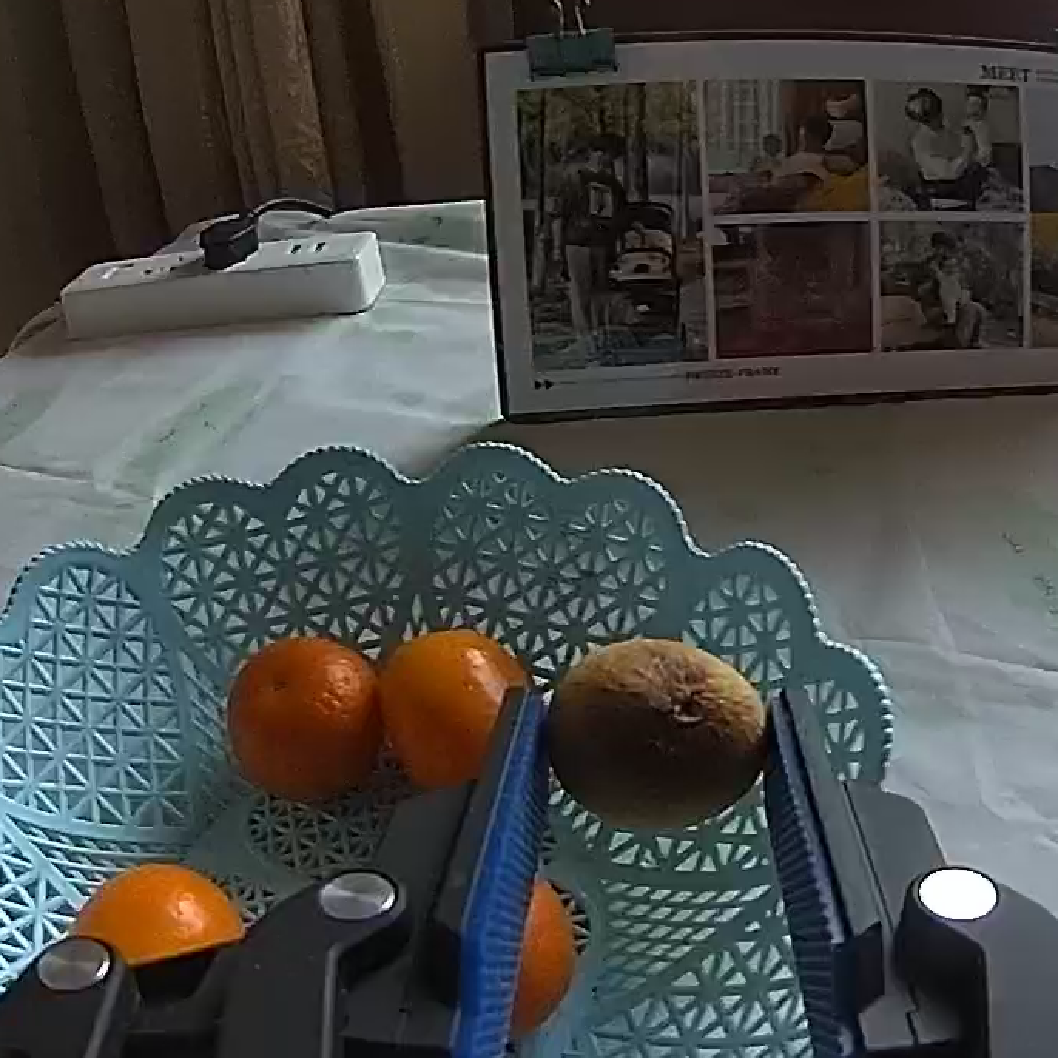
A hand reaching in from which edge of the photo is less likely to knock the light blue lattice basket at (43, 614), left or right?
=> Right.
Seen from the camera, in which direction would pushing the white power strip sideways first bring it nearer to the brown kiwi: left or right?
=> Right.
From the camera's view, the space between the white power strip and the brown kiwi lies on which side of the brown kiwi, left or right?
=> Left.
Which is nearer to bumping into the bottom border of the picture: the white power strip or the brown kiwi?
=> The brown kiwi.
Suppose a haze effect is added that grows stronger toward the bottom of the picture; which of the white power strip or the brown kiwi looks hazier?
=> The brown kiwi.
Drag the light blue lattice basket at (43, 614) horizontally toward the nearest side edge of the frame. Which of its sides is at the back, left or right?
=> Right.
